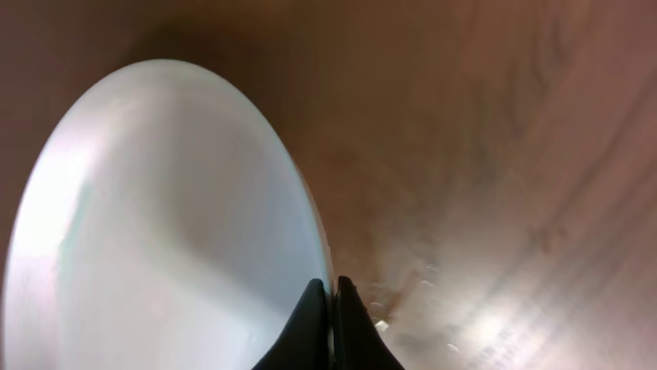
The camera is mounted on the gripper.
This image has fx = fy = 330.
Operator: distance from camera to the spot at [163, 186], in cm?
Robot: Maybe 13.7 centimeters.
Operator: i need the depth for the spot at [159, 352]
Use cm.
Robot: 12.9 centimeters.
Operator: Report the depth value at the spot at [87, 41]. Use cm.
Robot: The spot at [87, 41] sits about 23.7 centimeters away.
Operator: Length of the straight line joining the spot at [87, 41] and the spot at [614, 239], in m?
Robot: It's about 0.377 meters.
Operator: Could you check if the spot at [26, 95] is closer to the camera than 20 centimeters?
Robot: No
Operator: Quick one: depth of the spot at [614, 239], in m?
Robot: Looks like 0.204 meters.
